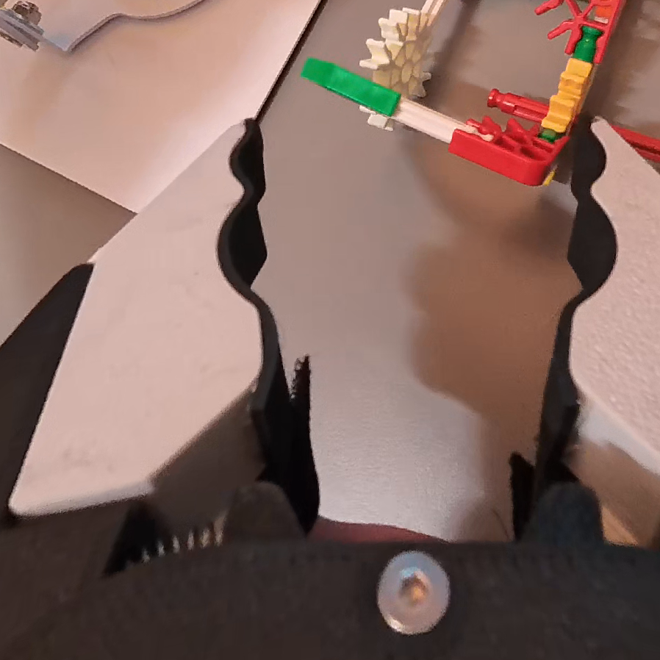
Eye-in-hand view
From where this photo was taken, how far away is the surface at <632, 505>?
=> 7cm.
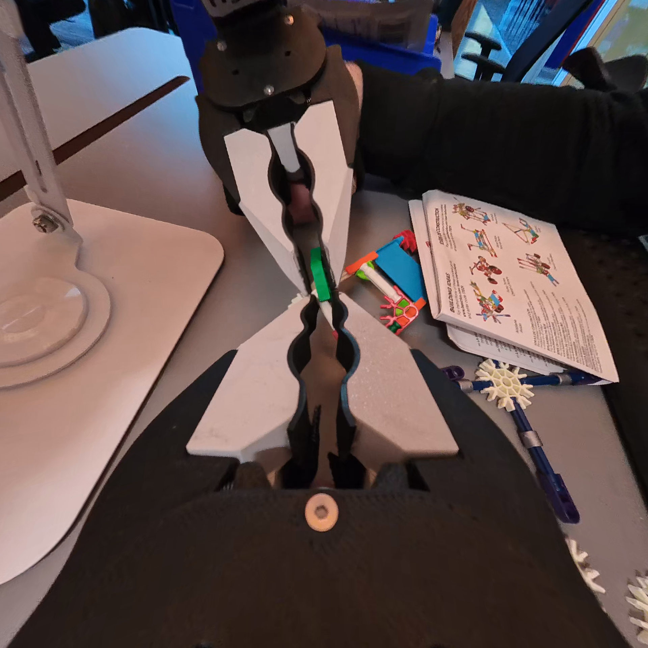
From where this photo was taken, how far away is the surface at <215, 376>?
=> 8cm.
